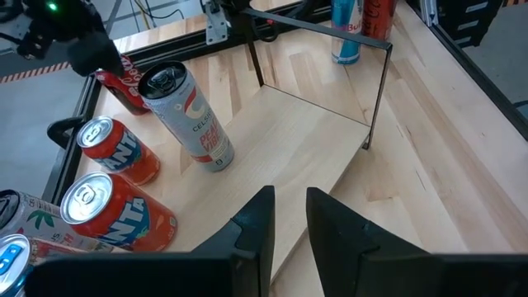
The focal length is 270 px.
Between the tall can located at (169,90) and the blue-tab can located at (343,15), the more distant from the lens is the blue-tab can.
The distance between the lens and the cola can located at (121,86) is 475 mm.
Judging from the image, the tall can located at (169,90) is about 157 mm long.
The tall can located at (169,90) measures 53 mm across.
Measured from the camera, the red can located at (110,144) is 368 mm away.
